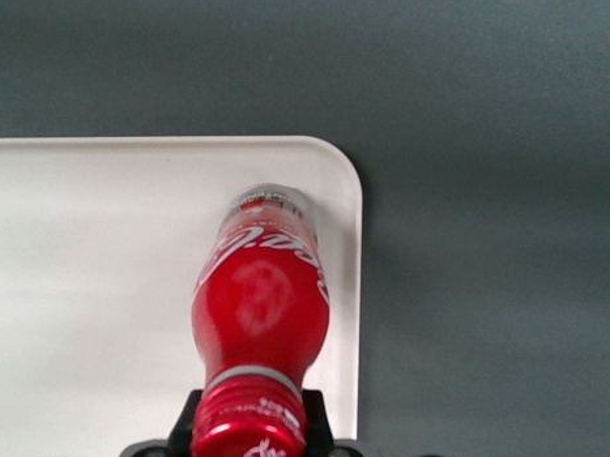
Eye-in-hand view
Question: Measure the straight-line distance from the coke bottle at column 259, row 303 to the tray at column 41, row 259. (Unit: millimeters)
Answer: 207 mm

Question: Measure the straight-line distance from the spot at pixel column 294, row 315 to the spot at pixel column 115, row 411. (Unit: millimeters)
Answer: 211 mm

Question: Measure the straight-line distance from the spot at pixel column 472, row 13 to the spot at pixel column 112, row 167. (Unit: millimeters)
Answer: 222 mm

